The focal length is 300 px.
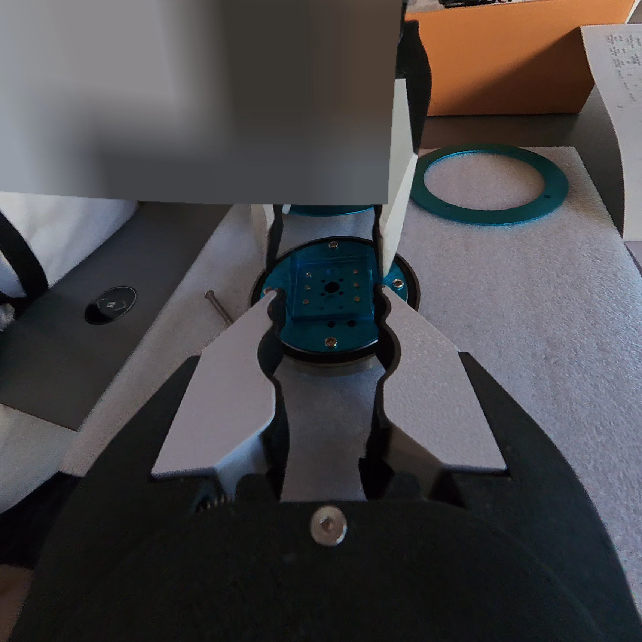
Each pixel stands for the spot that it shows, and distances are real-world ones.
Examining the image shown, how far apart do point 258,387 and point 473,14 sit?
364 millimetres

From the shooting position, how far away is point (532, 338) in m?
0.15

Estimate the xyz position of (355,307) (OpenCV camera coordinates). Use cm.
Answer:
(1.8, -0.7, 15.3)

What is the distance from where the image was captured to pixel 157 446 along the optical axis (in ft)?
0.23

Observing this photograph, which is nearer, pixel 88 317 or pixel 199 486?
pixel 199 486

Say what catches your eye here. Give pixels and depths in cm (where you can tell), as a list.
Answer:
- bracket [332, 293]: 16.0 cm
- orange box [499, 62]: 27.2 cm
- blue flat ring [495, 186]
- foam mat [519, 326]: 15.6 cm

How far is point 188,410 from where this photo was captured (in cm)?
7.7

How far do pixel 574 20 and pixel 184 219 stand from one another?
370mm

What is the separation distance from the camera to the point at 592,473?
0.375 ft

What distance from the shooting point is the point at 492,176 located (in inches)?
9.42

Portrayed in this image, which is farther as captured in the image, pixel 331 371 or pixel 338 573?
pixel 331 371

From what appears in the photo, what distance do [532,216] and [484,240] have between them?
4.0cm

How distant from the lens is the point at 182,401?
80 millimetres

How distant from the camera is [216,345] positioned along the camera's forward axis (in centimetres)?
9.8

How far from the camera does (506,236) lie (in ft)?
0.65

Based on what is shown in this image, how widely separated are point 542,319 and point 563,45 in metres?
0.28

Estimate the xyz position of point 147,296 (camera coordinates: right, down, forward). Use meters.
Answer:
(-0.122, -0.018, 0.217)

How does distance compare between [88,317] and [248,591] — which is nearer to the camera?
[248,591]
